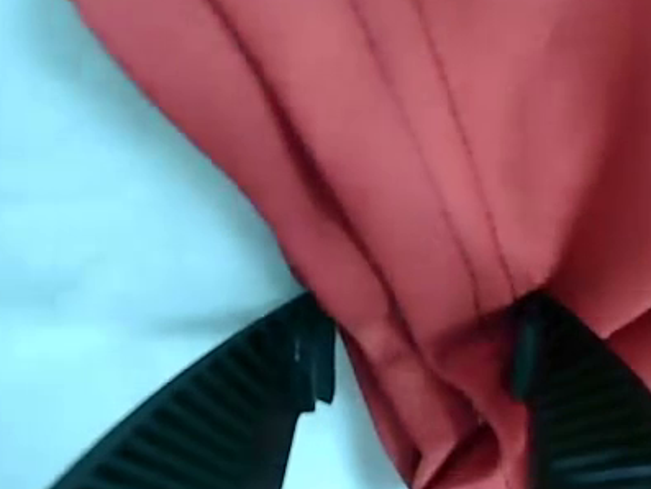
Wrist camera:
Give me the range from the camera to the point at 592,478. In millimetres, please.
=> Depth: 86 millimetres.
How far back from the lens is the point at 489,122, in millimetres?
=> Around 122 millimetres.
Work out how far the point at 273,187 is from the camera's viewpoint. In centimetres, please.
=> Estimated at 12 centimetres.
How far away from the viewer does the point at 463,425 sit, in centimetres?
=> Looks like 15 centimetres.
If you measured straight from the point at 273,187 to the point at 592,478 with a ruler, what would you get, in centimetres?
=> It comes to 7 centimetres.
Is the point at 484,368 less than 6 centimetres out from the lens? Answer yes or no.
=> No.
